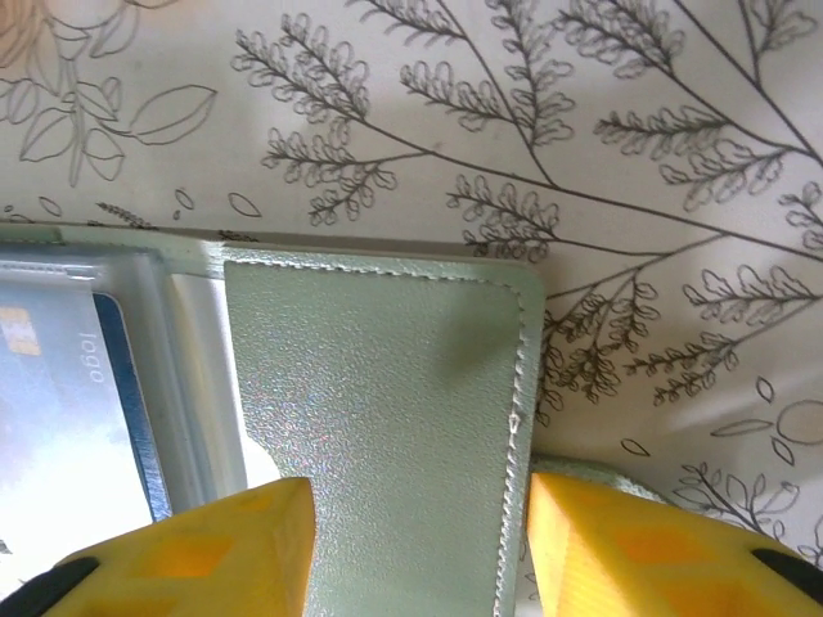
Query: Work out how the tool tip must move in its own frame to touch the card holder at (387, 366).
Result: 0.2 in to the left, then 0.8 in up, then 0.5 in forward
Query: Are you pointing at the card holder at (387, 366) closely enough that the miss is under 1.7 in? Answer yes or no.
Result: yes
